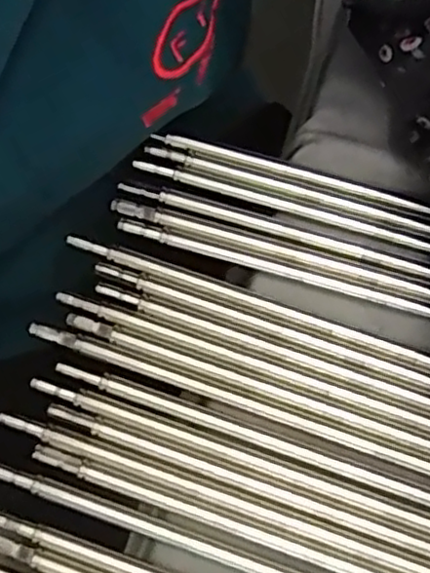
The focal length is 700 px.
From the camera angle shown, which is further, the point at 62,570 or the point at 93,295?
the point at 93,295

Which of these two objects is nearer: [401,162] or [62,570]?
[62,570]

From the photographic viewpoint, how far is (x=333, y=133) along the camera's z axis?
313mm

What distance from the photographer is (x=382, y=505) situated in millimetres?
268

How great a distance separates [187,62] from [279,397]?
132 millimetres

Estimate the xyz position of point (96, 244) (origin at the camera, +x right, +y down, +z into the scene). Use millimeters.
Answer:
(-49, -18, 287)

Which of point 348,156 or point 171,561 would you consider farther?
point 348,156

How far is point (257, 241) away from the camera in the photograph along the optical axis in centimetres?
29.4

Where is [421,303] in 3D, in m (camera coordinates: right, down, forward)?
(0.085, 0.007, 0.292)

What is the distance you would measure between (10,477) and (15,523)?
0.053 ft

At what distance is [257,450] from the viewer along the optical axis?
27.1cm

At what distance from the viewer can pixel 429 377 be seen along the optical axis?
28.1 centimetres

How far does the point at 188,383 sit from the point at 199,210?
73 millimetres

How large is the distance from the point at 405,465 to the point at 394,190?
11.5 centimetres

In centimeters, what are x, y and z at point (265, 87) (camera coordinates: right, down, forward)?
(3.7, -14.8, 51.1)

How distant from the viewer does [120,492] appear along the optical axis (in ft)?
0.864

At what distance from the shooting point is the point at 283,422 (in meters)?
0.275

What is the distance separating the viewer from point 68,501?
0.854 feet

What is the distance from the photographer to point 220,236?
0.293 m

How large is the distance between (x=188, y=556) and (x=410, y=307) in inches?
5.19

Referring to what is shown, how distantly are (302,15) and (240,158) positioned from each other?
227 millimetres
